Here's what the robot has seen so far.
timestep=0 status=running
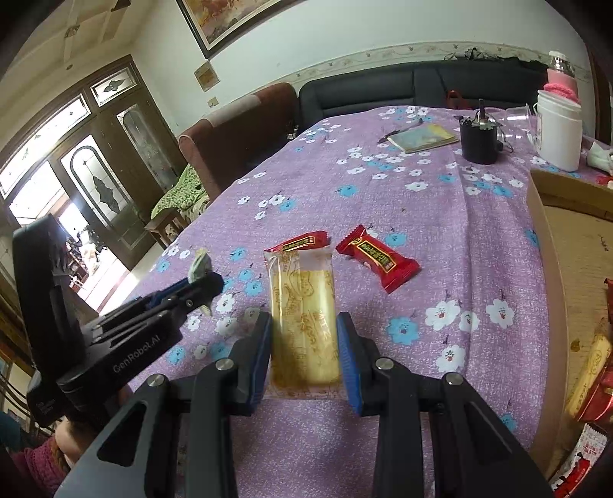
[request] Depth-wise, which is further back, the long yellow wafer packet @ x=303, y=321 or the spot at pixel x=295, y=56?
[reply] Between the long yellow wafer packet @ x=303, y=321 and the spot at pixel x=295, y=56, the object deeper in the scene is the spot at pixel x=295, y=56.
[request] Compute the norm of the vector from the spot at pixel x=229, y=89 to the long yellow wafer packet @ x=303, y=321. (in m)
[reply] The distance from the spot at pixel x=229, y=89 to the long yellow wafer packet @ x=303, y=321 is 2.489m.
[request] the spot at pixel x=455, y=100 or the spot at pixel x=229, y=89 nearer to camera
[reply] For the spot at pixel x=455, y=100 versus the spot at pixel x=229, y=89, closer to the camera is the spot at pixel x=455, y=100.
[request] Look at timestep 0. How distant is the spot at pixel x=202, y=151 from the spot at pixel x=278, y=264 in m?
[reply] Measured point to point, the spot at pixel x=278, y=264 and the spot at pixel x=202, y=151 are 1.281m apart.
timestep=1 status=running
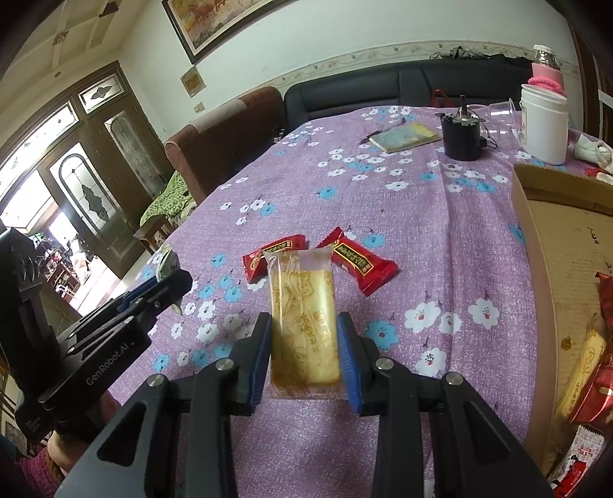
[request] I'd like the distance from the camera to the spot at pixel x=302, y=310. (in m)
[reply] The distance between the lens and the spot at pixel x=302, y=310 is 0.121m.
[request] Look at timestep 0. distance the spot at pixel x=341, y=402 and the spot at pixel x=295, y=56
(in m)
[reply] The direct distance between the spot at pixel x=341, y=402 and the spot at pixel x=295, y=56 works out to 2.015m.
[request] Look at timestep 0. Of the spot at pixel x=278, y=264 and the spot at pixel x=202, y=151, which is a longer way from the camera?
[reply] Comparing the spot at pixel x=202, y=151 and the spot at pixel x=278, y=264, the more distant object is the spot at pixel x=202, y=151.
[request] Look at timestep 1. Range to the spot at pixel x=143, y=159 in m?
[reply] From the lens, the spot at pixel x=143, y=159 is about 2.413m away.
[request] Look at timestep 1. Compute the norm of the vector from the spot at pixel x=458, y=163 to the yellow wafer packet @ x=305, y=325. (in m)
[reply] Straight-line distance, the spot at pixel x=458, y=163 to the yellow wafer packet @ x=305, y=325: 0.288m.
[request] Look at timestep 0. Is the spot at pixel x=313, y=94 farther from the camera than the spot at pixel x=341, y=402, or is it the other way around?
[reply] Given the spot at pixel x=313, y=94 and the spot at pixel x=341, y=402, the farther one from the lens is the spot at pixel x=313, y=94.
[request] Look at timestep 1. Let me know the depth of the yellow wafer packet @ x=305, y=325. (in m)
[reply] The camera is separated from the yellow wafer packet @ x=305, y=325 by 0.117m.
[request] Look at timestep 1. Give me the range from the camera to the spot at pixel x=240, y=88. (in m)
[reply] The scene depth at the spot at pixel x=240, y=88 is 1.651m.
